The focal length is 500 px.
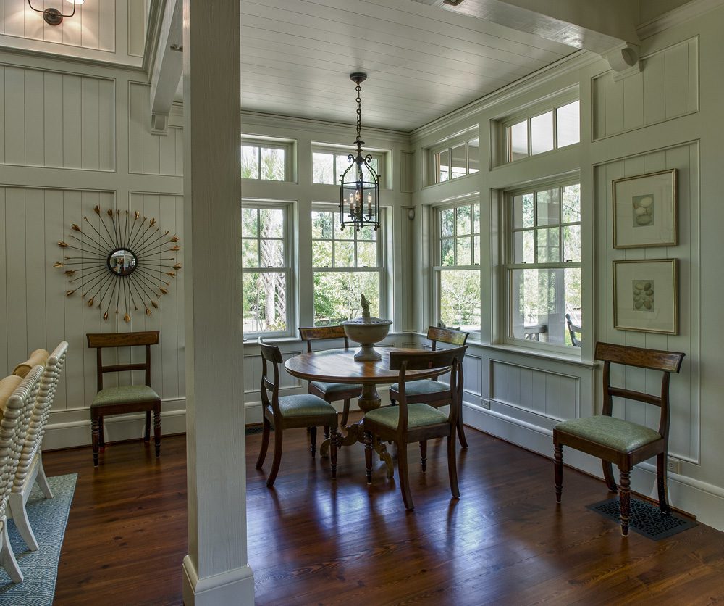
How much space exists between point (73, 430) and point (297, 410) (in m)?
2.01

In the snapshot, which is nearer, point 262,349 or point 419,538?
point 419,538

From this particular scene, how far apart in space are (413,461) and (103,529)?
2055 mm

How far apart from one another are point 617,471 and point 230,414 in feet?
8.70

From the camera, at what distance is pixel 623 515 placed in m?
2.58

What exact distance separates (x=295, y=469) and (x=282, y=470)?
87mm

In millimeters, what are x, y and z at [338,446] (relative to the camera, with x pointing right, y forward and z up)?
(-162, 3412, -990)

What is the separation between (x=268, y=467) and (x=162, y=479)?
709mm

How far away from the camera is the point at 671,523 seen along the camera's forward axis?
8.84ft

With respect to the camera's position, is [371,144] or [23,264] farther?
[371,144]

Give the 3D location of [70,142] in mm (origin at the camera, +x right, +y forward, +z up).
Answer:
(-2283, 3883, 1257)

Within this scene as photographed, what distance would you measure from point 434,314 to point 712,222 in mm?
2811

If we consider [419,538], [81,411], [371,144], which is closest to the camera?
[419,538]

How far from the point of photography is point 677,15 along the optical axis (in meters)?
2.78

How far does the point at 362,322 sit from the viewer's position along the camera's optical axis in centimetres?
355

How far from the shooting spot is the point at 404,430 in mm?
2941

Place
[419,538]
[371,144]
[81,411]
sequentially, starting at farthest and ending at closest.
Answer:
[371,144] > [81,411] > [419,538]

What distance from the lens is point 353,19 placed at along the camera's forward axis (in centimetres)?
295

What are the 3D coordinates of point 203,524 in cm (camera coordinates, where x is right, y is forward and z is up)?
(-59, 185, -83)

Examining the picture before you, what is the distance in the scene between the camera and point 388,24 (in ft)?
9.87

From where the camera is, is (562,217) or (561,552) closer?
(561,552)

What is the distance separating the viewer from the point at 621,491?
258cm

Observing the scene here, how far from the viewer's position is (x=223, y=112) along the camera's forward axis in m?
1.84
